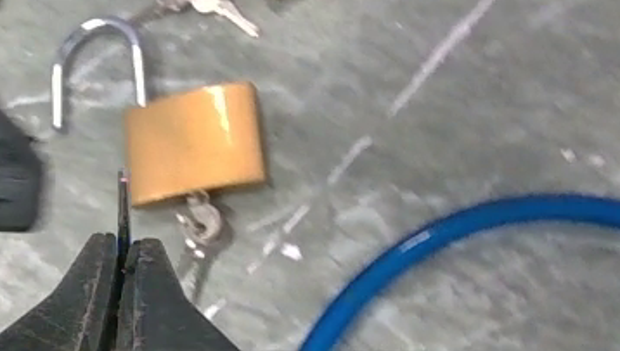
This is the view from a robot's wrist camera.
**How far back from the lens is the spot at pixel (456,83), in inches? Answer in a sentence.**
The camera sees the spot at pixel (456,83) at a depth of 14.0 in.

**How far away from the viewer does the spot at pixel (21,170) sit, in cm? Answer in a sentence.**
The depth of the spot at pixel (21,170) is 11.4 cm.

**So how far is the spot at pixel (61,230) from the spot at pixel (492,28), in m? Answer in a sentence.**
The spot at pixel (61,230) and the spot at pixel (492,28) sit about 0.227 m from each other.

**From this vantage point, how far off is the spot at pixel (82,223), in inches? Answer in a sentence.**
Relative to the camera, the spot at pixel (82,223) sits at a depth of 14.4 in.

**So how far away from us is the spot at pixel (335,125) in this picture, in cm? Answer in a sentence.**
The spot at pixel (335,125) has a depth from the camera of 35.9 cm.

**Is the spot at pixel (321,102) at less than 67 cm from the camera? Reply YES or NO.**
YES.

